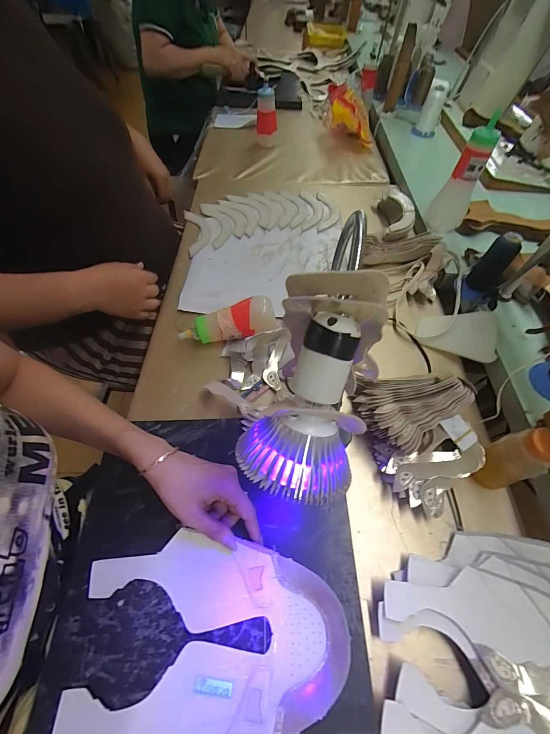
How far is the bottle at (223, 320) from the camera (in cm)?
51.2
